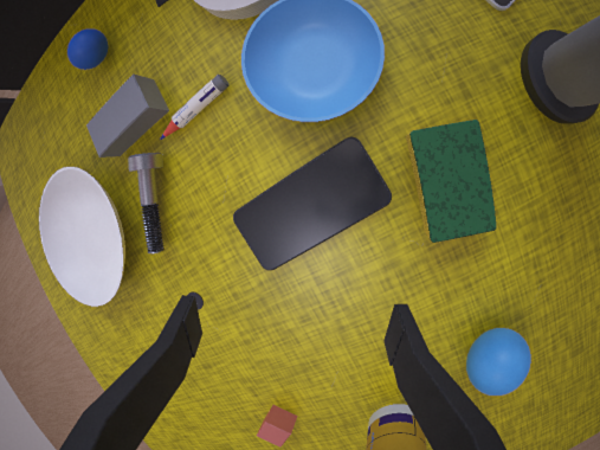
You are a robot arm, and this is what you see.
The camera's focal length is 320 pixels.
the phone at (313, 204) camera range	0.282 meters
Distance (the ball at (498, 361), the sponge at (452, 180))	0.161 meters
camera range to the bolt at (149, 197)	0.300 meters
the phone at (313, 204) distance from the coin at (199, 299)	0.171 meters
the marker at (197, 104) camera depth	0.281 meters
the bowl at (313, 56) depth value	0.259 meters
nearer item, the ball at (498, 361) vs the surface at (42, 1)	the ball at (498, 361)
